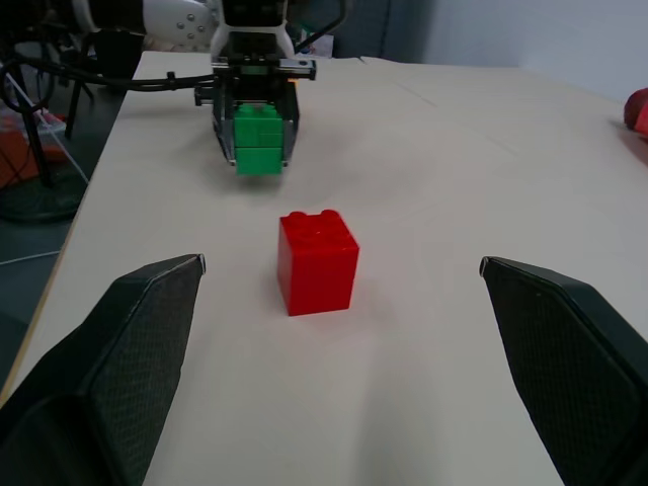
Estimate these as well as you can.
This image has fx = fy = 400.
Work out how far the spot at (292, 292) is from the camera's viewpoint.
=> Approx. 6.9 in
Camera-to-spot at (588, 425) range?
=> Approx. 2.5 in
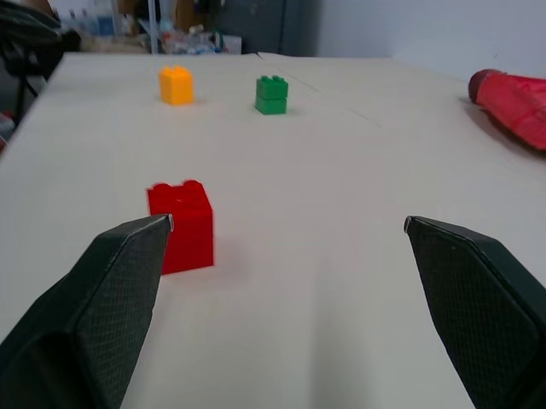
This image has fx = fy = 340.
Work out how far the spot at (230, 304) is from the camera's viewpoint.
=> Approx. 6.7 in
Camera-to-spot at (369, 381) range?
=> Approx. 5.4 in
